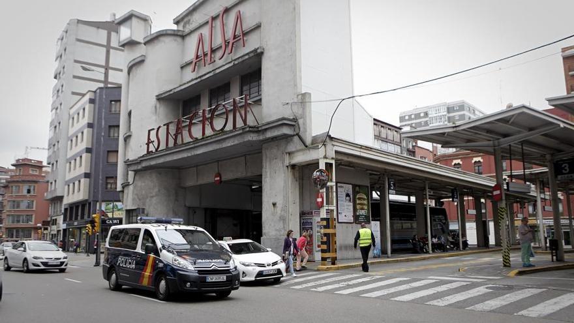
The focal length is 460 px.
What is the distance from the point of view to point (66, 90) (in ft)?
219

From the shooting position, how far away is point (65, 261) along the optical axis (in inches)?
842

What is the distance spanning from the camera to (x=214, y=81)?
27.5 meters

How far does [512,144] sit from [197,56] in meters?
18.7

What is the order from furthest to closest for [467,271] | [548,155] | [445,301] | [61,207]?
1. [61,207]
2. [548,155]
3. [467,271]
4. [445,301]

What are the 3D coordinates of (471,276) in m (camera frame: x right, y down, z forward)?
(6.10, 3.79, 15.32)

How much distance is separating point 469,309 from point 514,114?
26.8ft

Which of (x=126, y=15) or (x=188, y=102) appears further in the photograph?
(x=126, y=15)

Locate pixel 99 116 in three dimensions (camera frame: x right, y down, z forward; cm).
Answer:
(-2262, -543, 5600)

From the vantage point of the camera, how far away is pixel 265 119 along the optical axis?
76.5 feet

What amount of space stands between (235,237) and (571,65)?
184 ft

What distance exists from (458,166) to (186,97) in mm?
47436

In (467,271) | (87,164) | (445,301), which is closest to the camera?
(445,301)

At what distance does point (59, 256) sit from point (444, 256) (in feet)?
67.9

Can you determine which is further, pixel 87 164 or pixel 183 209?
pixel 87 164

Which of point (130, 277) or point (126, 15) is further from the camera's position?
point (126, 15)

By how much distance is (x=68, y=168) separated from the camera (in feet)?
204

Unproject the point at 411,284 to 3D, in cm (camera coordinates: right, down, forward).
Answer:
(369, 364, 1372)

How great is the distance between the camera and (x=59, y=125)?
69.4 m

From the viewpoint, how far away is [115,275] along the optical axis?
13.4 m

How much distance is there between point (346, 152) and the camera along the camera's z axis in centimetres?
2108

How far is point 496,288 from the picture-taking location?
12438mm

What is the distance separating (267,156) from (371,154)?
16.6 feet
